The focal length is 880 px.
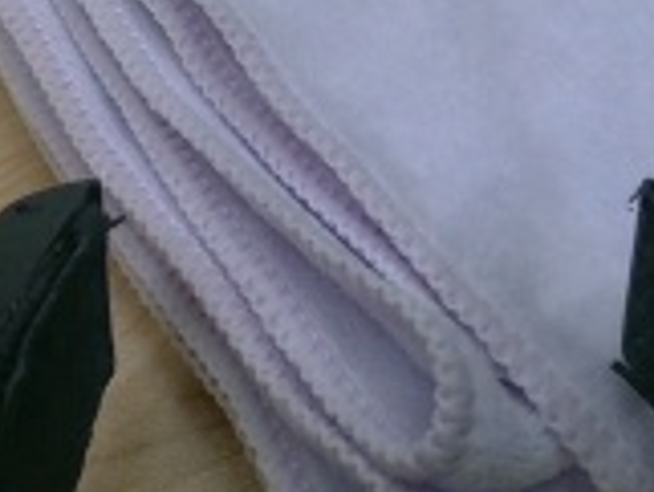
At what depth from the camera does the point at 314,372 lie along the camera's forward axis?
0.109 metres

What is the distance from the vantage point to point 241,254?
4.67 inches

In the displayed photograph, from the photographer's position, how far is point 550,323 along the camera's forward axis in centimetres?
10.0

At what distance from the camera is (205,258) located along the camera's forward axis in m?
0.120

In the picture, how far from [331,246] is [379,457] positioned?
0.026 meters

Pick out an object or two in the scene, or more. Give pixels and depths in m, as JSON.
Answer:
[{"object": "towel", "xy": [550, 10], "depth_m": 0.144}]

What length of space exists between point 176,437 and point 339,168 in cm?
4.8

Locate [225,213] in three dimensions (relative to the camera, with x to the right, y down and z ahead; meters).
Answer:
(-0.014, -0.005, 0.122)

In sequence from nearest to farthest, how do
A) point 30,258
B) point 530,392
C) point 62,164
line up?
point 30,258, point 530,392, point 62,164

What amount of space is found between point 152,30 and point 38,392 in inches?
2.87

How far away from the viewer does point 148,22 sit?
0.132 m

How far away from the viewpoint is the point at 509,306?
0.115 m

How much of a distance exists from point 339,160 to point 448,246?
1.8 centimetres

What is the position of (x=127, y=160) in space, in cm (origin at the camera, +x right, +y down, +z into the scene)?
(-2.9, -1.3, 12.7)

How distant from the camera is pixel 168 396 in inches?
5.30

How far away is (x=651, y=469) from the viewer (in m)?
0.098

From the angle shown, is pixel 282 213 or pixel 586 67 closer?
pixel 282 213

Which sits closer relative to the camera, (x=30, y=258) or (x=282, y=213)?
(x=30, y=258)
